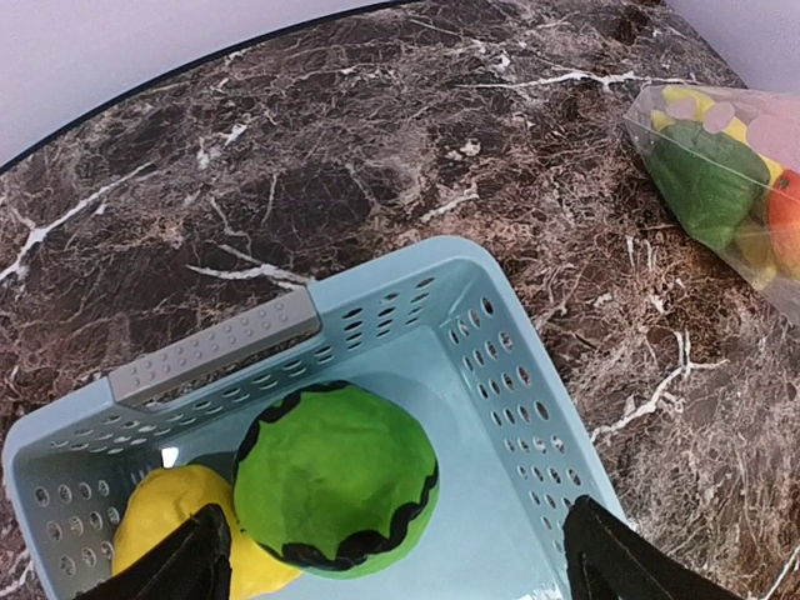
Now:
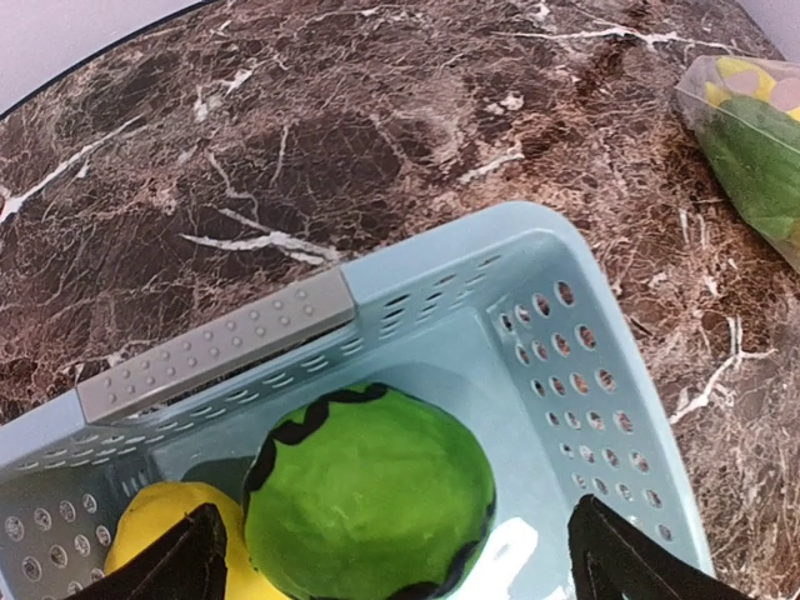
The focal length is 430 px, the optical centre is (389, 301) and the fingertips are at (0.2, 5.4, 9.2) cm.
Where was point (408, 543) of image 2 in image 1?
[357, 495]
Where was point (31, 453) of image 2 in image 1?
[66, 428]
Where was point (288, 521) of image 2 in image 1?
[266, 480]
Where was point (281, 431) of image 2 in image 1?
[264, 414]
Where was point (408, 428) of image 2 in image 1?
[360, 410]
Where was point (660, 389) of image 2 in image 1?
[605, 396]
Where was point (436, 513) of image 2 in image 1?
[380, 473]
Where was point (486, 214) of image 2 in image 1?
[418, 246]
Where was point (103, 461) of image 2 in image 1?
[117, 451]
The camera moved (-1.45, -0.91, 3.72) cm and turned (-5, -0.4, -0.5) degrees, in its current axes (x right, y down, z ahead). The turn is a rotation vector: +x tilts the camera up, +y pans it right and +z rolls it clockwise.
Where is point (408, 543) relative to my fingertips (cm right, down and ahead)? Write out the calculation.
Match in image 1: (357, 495)
Lens distortion: too large to triangulate
Depth by eye ≈ 9.5 cm
Right of the camera ≈ 0.5 cm
Down from the camera ≈ 6.0 cm
From the fingertips = (right, down, depth) − fingertips = (0.5, 6.0, 9.5) − (0.2, 5.4, 9.2) = (0.3, 0.6, 0.3) cm
Between the fingers? yes
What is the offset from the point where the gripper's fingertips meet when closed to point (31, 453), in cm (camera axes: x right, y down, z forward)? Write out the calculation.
Match in image 1: (66, 428)
Lens distortion: too large to triangulate
Depth by eye ≈ 8.8 cm
Right of the camera ≈ -10.3 cm
Down from the camera ≈ 4.4 cm
From the fingertips = (right, down, depth) − fingertips = (-10.3, 4.4, 8.8) − (0.2, 5.4, 9.2) = (-10.5, -1.0, -0.4) cm
Between the fingers? no
